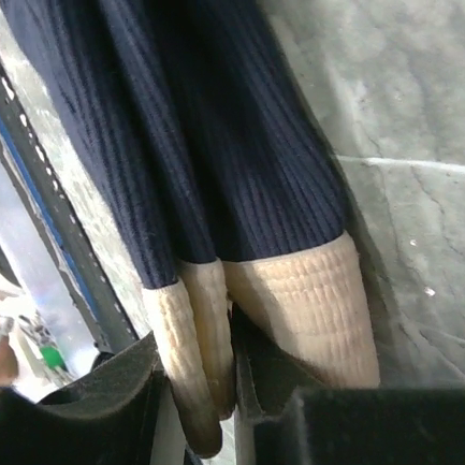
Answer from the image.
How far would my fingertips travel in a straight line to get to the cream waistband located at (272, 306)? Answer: 4.9 cm
